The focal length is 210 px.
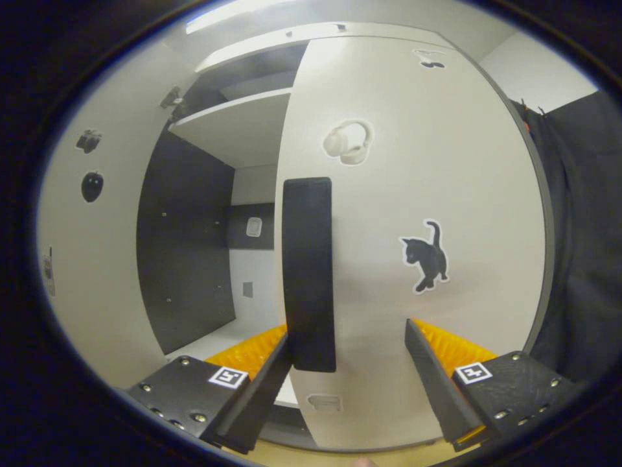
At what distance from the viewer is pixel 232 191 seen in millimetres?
517

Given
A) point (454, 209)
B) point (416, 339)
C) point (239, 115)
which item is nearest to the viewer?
point (416, 339)

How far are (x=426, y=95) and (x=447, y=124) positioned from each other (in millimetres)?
48

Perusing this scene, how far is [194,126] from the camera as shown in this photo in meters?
0.28

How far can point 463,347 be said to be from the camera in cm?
7.6

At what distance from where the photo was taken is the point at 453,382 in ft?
0.16

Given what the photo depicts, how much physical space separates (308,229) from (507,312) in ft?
0.64

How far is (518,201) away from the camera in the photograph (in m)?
0.11

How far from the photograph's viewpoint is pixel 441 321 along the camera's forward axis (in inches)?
5.02

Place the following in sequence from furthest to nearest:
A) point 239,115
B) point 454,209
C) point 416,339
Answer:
point 239,115 > point 454,209 > point 416,339

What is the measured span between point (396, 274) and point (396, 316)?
0.04m

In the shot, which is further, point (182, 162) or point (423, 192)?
point (182, 162)

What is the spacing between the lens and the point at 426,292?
13.3 centimetres

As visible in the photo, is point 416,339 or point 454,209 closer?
point 416,339

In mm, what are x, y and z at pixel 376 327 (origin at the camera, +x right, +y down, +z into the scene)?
(48, 84, 140)

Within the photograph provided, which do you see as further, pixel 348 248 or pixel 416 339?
pixel 348 248

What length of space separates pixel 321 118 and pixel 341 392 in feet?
0.96

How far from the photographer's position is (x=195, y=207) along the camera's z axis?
0.38 m

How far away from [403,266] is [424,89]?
20.7 centimetres

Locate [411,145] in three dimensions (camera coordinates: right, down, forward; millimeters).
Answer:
(79, -84, 143)

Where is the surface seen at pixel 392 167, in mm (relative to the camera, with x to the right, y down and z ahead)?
(62, -60, 146)

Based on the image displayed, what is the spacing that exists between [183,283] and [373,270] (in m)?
0.35

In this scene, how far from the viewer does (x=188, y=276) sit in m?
0.34
